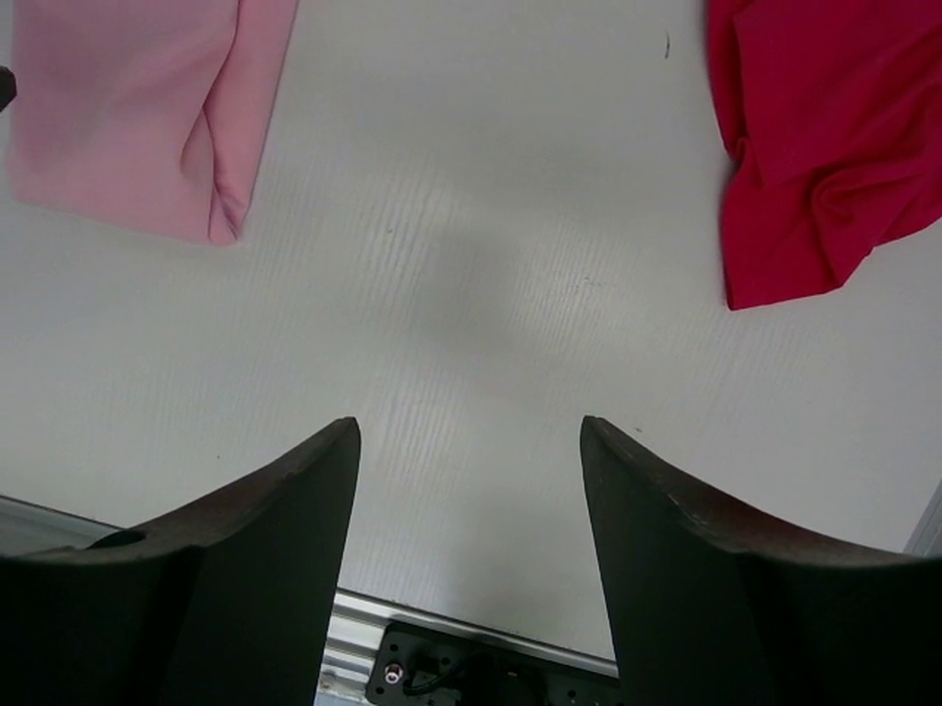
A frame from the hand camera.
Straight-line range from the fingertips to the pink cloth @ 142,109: 28 cm.
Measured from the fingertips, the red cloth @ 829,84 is 31 cm away.
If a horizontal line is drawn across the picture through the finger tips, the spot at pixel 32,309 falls above it.
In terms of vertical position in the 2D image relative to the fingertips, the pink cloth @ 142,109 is further up.
